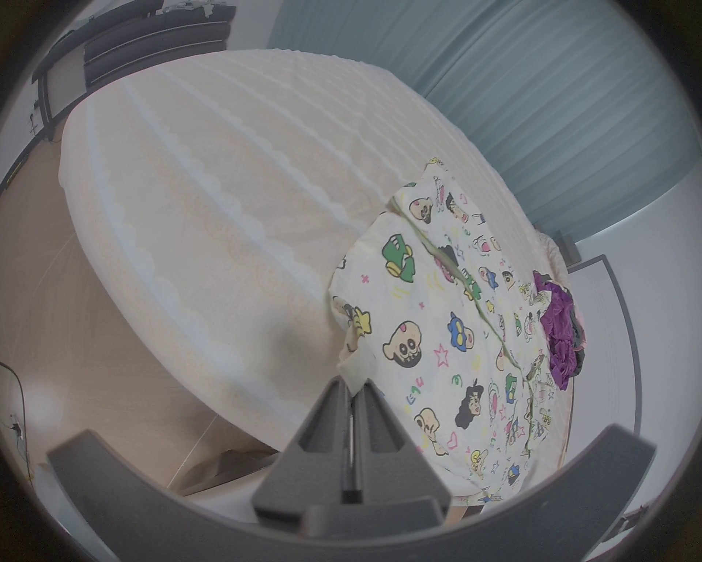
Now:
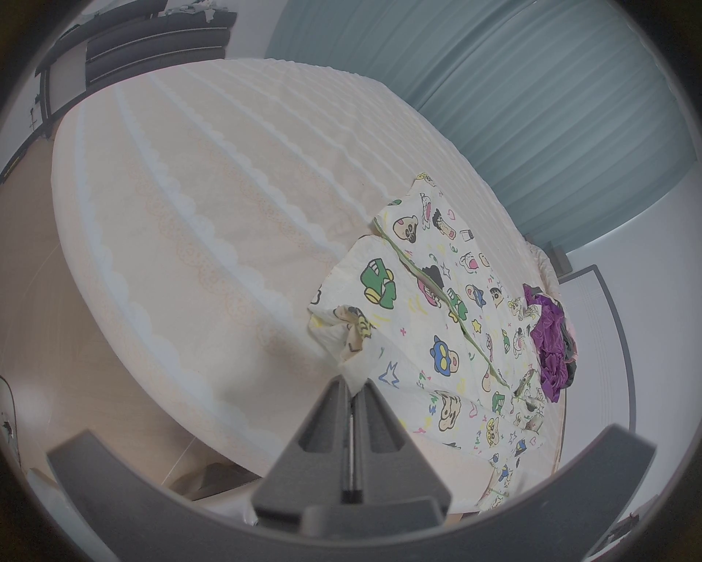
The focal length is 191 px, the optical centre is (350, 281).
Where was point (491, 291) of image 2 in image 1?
[503, 274]
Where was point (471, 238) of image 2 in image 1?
[482, 222]
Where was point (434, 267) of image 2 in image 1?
[449, 247]
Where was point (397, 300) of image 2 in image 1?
[416, 274]
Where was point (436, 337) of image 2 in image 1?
[452, 313]
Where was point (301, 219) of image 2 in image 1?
[323, 198]
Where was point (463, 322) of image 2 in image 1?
[477, 301]
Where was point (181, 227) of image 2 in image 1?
[208, 204]
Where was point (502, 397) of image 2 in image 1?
[515, 380]
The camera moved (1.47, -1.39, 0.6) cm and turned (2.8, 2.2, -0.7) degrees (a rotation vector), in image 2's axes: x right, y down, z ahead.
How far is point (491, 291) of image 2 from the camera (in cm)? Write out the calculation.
Same point in image 1: (503, 274)
Lens distortion: too large to triangulate
Estimated depth: about 33.0 cm
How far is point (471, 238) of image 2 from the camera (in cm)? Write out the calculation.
Same point in image 1: (482, 222)
Lens distortion: too large to triangulate
Estimated depth: about 34.5 cm
